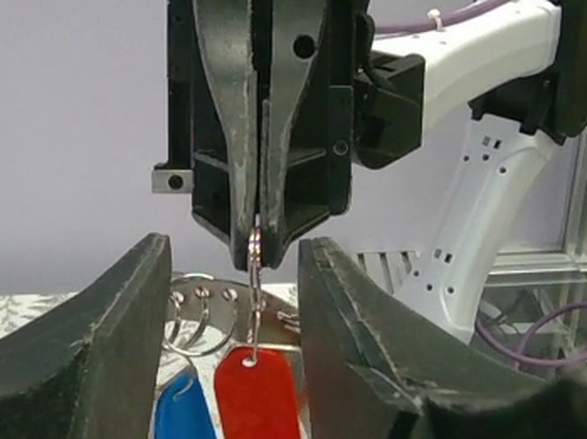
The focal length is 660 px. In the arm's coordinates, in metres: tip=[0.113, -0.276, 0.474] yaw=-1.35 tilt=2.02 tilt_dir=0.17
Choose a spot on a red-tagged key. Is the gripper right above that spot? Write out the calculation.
Red-tagged key: at (254, 394)
Where the gripper would land: (246, 381)
Error right in the picture ≈ 0.002 m
Error up in the picture ≈ -0.001 m
Picture right, in the arm's axes = (cos(yaw), sin(yaw)) = (cos(-1.35), sin(-1.35)) = (0.219, -0.976)
Picture up, in the arm's axes = (-sin(yaw), cos(yaw)) = (0.976, 0.219)
Move = error right · picture right + error up · picture up = 0.002 · (0.219, -0.976) + (-0.001) · (0.976, 0.219) = (-0.001, -0.002) m
Target = tip + move = (0.113, -0.276) + (-0.001, -0.002) = (0.112, -0.278) m
Length of the move = √((-0.001)² + (-0.002)²) = 0.002 m
Lined up (within 0.02 m)? 0.002 < 0.02, so yes
